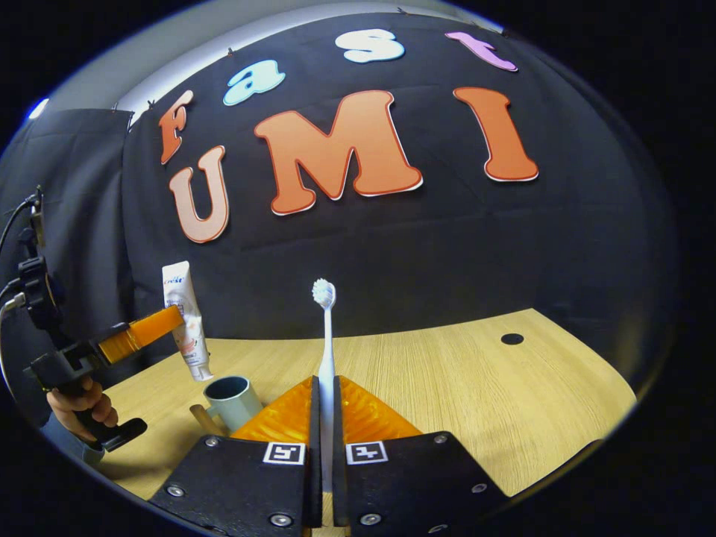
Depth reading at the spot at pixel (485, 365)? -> 13.2 inches.
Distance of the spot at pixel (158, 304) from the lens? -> 30.1 inches.
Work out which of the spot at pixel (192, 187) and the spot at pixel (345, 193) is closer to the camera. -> The spot at pixel (345, 193).
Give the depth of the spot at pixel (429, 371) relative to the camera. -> 14.2 inches.
